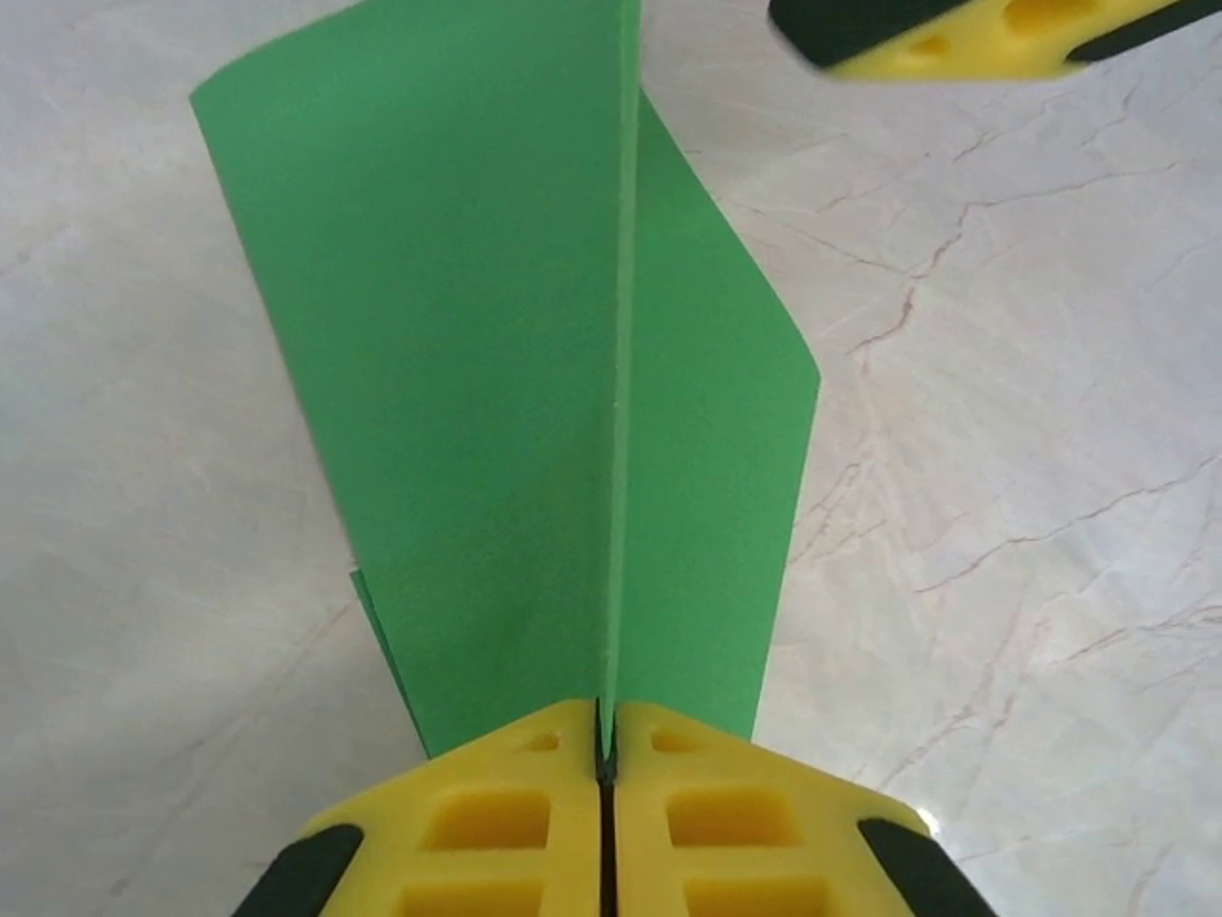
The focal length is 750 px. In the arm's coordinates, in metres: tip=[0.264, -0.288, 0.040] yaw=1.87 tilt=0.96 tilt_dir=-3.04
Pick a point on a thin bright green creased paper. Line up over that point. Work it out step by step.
Thin bright green creased paper: pixel (478, 383)
Where the gripper would land: (565, 764)
Gap right in the picture ≈ -0.018 m
Gap up in the picture ≈ 0.064 m
Picture right, in the arm's axes = (cos(yaw), sin(yaw)) = (cos(1.87), sin(1.87)) = (-0.295, 0.956)
Picture up, in the arm's axes = (-sin(yaw), cos(yaw)) = (-0.956, -0.295)
Move = gap right * picture right + gap up * picture up = -0.018 * (-0.295, 0.956) + 0.064 * (-0.956, -0.295) = (-0.056, -0.036) m
New position = tip + move = (0.264, -0.288) + (-0.056, -0.036) = (0.208, -0.324) m
Length of the move = sqrt((-0.056)^2 + (-0.036)^2) = 0.067 m
Lined up to begin with (within 0.02 m)? 0.067 >= 0.02, so no
